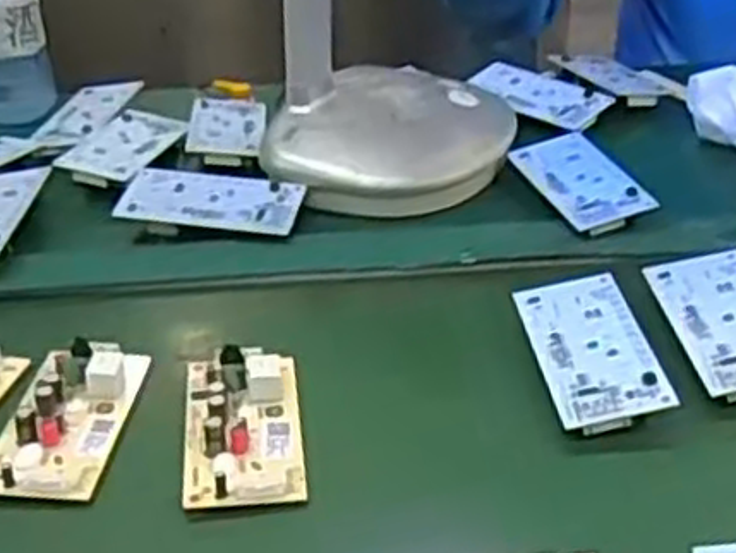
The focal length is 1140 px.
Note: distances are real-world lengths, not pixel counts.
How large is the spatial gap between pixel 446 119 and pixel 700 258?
216 mm

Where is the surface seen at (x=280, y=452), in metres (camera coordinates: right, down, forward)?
(-0.041, 0.083, 0.538)

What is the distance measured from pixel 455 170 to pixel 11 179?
0.974ft

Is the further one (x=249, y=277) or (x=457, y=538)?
(x=249, y=277)

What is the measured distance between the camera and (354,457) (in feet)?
1.783

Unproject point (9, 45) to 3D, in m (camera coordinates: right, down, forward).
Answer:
(-0.273, -0.176, 0.871)

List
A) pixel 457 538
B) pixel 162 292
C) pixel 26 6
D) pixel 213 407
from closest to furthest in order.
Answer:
pixel 457 538 → pixel 213 407 → pixel 162 292 → pixel 26 6

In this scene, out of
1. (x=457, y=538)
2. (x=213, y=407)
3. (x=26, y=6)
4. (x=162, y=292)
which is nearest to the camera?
(x=457, y=538)

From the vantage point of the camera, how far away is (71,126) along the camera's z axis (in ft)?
2.795

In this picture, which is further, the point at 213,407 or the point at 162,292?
the point at 162,292

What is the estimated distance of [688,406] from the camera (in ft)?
1.820

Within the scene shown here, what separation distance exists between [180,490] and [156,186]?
277 millimetres

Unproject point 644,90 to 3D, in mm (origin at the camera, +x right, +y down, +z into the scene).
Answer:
(215, -145, 882)

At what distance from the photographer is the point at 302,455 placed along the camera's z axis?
0.540m

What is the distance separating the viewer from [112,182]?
0.777m

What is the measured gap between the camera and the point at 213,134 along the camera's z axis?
81.5 cm

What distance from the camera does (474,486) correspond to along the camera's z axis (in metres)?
0.528

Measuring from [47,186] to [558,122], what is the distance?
0.364 metres

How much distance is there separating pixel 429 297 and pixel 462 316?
26 mm

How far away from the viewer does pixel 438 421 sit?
0.562 metres

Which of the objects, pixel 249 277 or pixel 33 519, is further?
pixel 249 277

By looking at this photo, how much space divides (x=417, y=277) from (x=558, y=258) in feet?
0.274

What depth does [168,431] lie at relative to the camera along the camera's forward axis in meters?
0.555
